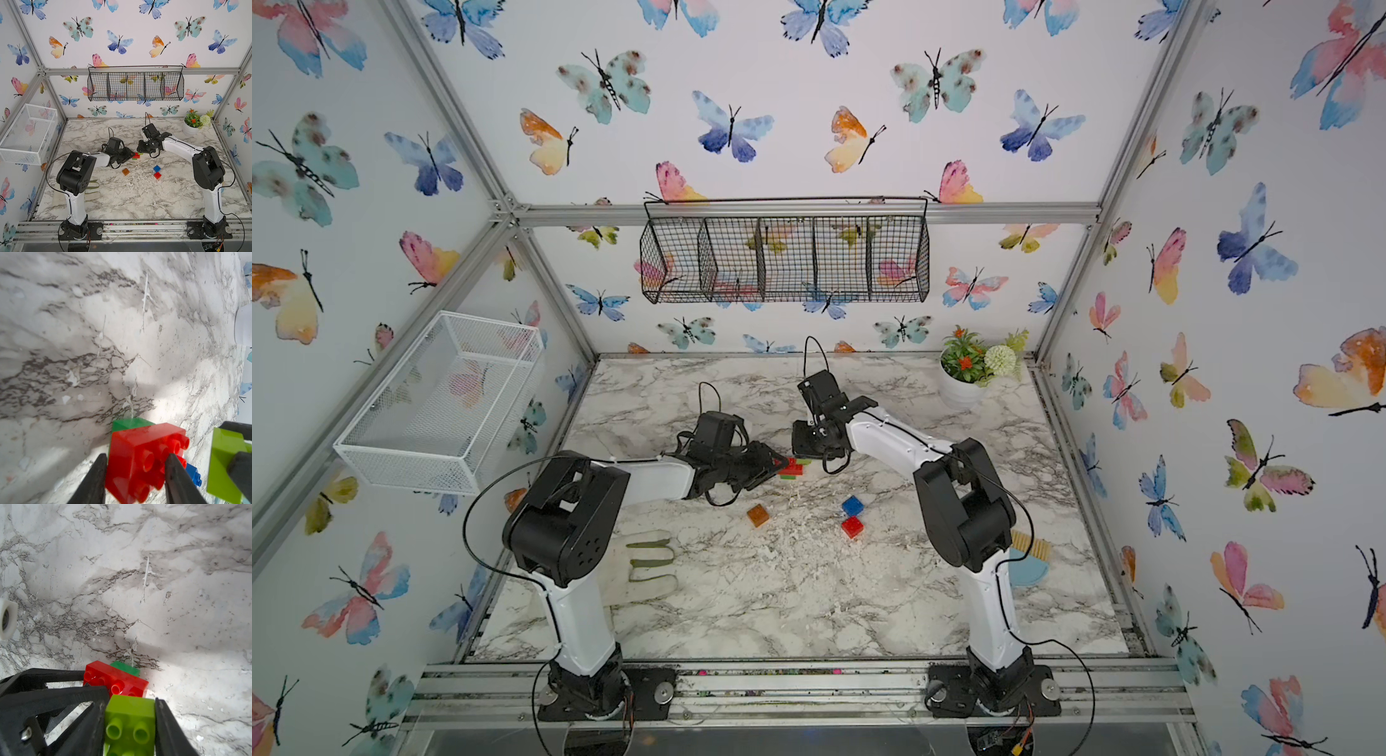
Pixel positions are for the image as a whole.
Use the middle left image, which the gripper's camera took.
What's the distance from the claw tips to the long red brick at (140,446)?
2.6 cm

